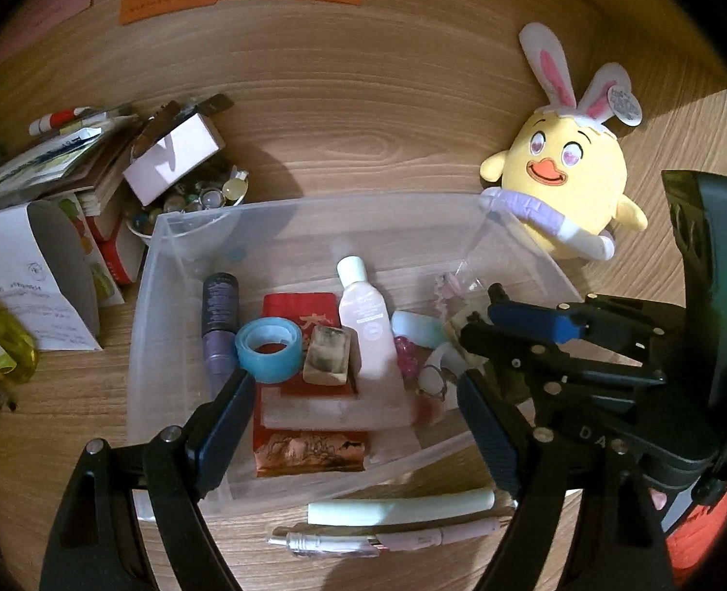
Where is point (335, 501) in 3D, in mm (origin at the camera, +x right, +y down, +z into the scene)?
(-14, 106, 127)

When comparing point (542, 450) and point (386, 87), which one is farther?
point (386, 87)

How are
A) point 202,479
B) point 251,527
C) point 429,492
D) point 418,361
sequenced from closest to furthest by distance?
point 202,479 < point 251,527 < point 429,492 < point 418,361

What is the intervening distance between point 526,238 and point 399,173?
0.570 ft

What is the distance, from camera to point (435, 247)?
25.3 centimetres

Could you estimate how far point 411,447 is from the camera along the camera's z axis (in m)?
0.16

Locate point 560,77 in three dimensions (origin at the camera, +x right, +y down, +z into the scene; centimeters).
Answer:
(22.3, -24.3, 20.9)

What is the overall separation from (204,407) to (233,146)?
244mm

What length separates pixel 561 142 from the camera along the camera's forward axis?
0.22 meters

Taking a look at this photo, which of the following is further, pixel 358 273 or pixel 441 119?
pixel 441 119

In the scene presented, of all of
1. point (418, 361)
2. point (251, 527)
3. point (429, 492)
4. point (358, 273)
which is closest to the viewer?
point (251, 527)

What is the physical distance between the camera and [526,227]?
0.891ft

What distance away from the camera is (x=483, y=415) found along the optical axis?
0.09 meters

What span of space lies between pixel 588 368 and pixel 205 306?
0.21 m

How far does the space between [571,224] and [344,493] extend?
0.28m

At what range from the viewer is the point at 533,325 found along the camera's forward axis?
15.2 cm

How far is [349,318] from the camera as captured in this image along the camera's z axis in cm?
20.1

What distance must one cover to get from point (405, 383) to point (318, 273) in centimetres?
10.7

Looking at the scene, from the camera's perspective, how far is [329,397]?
6.06 inches

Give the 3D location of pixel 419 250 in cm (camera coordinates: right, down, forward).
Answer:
(4.8, -3.8, 25.0)

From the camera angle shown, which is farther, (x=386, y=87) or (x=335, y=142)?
(x=335, y=142)

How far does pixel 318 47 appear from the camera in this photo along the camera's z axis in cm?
18.8

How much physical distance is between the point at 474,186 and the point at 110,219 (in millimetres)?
406
